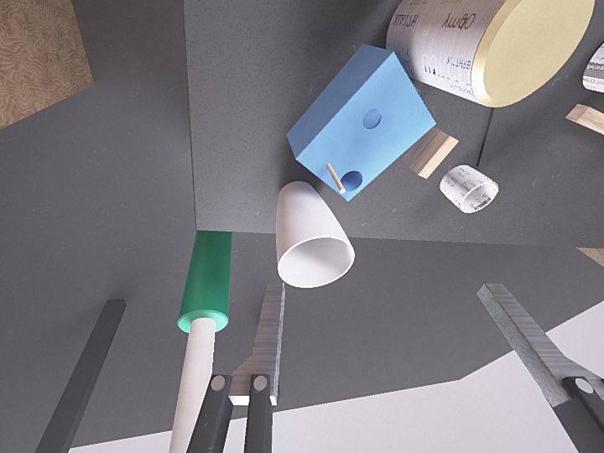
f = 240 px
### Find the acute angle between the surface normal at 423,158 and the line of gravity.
90 degrees

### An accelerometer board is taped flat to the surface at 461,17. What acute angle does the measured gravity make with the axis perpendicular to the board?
90 degrees

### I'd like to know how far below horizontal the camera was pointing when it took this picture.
47 degrees

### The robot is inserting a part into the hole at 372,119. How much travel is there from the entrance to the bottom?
3 millimeters

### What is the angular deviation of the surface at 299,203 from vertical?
7 degrees

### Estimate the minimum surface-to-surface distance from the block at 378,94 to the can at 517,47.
9 millimeters

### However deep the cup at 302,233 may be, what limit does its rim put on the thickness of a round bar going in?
74 millimeters

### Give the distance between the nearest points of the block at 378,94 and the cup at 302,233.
20 millimeters

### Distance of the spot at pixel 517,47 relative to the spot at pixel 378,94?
84 millimeters

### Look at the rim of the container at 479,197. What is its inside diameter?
46 millimeters

